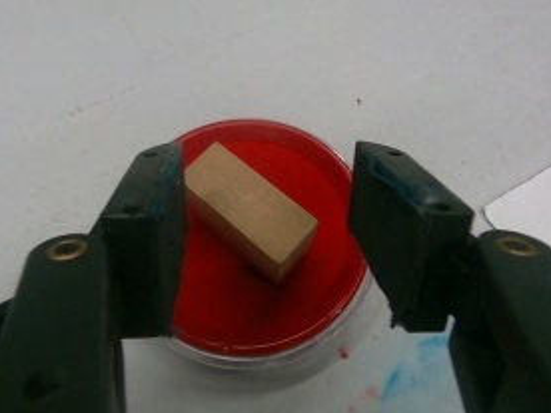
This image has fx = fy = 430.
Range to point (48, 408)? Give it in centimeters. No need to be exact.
about 4cm

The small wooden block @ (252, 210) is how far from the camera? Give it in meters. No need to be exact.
about 0.11m

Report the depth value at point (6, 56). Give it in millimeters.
about 174mm

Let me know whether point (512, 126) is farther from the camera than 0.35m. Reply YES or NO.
NO

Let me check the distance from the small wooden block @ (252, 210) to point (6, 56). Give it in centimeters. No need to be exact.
about 14cm

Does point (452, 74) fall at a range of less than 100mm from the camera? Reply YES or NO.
NO

